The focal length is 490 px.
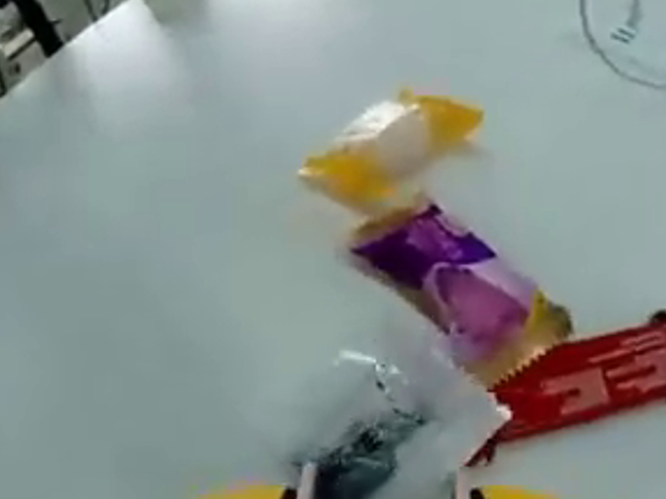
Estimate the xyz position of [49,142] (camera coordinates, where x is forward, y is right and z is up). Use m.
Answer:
(0.330, -0.220, 0.082)

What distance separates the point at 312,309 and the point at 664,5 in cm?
33.2

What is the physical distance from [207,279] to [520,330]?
0.436ft

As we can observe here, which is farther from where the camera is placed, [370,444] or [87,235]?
[87,235]

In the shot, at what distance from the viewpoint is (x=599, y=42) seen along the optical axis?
0.832 feet

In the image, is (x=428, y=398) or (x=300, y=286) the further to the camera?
(x=300, y=286)

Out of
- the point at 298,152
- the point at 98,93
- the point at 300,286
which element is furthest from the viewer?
the point at 98,93

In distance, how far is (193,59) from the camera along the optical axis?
1.117 feet

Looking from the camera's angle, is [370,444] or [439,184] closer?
[370,444]

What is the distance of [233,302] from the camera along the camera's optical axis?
0.20m

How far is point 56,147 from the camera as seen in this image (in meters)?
0.32

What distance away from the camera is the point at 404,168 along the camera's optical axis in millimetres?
203

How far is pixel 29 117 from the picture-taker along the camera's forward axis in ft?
1.22

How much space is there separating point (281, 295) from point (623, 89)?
0.684ft

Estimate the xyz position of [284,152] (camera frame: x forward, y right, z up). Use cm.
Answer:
(25.0, -2.5, 5.0)

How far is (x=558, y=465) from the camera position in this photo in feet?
0.44

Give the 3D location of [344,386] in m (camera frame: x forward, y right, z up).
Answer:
(0.170, 0.004, -0.048)

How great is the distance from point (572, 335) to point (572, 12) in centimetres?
24.0

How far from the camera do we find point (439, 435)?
0.465ft

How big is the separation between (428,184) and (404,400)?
0.328 ft

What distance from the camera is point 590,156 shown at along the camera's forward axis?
0.669 ft

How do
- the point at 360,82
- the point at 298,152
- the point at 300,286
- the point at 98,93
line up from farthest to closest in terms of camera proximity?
the point at 98,93 → the point at 360,82 → the point at 298,152 → the point at 300,286

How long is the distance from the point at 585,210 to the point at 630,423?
0.09 metres
